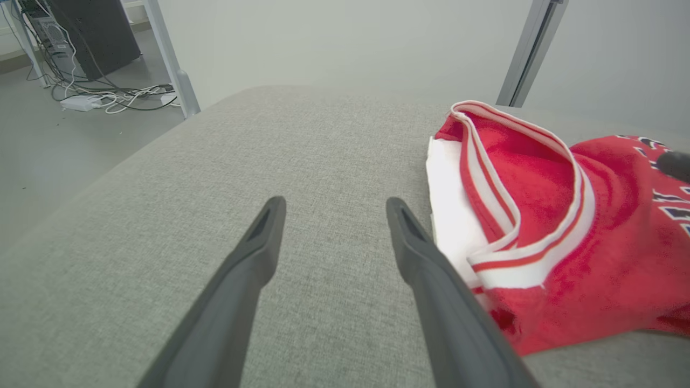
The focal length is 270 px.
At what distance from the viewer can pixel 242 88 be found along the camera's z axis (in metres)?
0.903

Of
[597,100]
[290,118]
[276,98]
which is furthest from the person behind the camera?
[597,100]

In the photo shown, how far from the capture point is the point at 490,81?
2.056ft

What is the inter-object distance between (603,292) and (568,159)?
0.093 meters

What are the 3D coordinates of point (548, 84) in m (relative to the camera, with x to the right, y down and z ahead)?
(0.482, -0.240, 0.603)

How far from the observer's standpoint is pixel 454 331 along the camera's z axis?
5.8 centimetres

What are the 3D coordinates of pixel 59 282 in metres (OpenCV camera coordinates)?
(-0.207, 0.070, 0.179)

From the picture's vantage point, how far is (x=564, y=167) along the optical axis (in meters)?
0.186

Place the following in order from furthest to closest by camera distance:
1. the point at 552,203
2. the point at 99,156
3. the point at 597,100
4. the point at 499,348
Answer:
the point at 99,156
the point at 597,100
the point at 552,203
the point at 499,348

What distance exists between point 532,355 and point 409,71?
2.185 feet

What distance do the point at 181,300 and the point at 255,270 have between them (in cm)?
12.3

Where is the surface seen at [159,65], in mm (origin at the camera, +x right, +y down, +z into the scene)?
(-1230, -804, 1710)

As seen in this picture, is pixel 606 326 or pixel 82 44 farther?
pixel 82 44

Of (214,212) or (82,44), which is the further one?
(82,44)

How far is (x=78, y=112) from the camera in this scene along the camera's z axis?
1.446 m

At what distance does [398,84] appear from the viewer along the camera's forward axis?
703 mm

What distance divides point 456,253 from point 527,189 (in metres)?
0.072

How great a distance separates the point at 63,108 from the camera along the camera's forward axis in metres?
1.472

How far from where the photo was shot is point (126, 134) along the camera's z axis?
124.5cm

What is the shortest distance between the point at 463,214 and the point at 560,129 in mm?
238

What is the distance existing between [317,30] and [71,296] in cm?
71.9

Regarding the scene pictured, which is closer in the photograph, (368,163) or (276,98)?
(368,163)

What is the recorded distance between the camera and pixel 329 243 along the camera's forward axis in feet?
0.610
